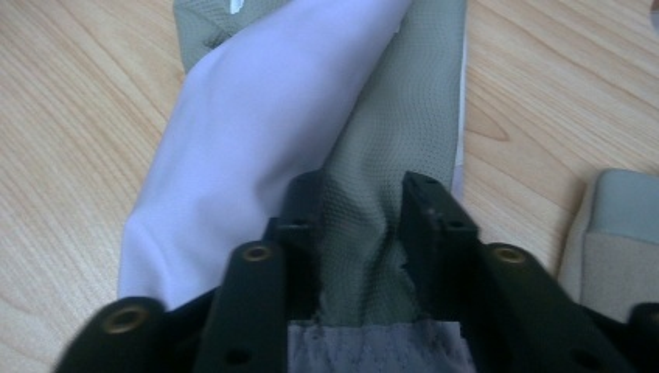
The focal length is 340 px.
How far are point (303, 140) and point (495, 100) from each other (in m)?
0.09

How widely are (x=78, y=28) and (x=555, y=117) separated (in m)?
0.21

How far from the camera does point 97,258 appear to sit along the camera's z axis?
0.385 ft

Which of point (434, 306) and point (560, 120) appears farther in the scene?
point (560, 120)

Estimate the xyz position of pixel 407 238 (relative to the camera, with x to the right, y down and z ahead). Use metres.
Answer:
(0.021, 0.014, 0.088)

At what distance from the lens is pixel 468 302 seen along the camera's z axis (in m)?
0.07

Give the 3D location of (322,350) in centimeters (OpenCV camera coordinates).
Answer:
(-0.2, 3.9, 8.1)

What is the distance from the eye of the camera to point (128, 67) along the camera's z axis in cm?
14.3

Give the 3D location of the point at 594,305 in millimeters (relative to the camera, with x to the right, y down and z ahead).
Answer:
(79, 35, 99)

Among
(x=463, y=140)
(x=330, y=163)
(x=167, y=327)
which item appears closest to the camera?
(x=167, y=327)

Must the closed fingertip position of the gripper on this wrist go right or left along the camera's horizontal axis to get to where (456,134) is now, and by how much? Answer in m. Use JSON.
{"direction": "right", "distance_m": 0.032}

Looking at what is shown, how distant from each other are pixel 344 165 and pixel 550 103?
95 mm

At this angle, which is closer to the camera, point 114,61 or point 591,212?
point 591,212

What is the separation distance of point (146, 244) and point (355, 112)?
0.225 feet

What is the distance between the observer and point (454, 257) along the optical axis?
71 mm

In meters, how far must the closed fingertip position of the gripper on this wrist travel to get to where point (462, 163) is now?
0.05

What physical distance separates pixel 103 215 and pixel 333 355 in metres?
0.10

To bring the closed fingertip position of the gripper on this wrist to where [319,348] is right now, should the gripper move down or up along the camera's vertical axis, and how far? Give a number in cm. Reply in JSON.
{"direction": "down", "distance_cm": 3.3}

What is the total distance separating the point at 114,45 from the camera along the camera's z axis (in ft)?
0.48

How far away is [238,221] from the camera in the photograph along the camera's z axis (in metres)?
0.08

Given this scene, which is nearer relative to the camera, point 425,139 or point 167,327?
point 167,327

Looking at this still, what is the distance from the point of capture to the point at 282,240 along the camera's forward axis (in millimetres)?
69

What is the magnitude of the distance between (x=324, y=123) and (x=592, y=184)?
9.9 cm

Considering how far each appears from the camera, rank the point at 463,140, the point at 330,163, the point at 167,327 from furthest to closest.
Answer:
1. the point at 463,140
2. the point at 330,163
3. the point at 167,327

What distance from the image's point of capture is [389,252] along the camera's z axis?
98mm

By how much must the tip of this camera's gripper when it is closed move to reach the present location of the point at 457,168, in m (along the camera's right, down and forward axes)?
(0.038, -0.013, 0.011)

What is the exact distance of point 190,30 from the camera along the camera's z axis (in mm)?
126
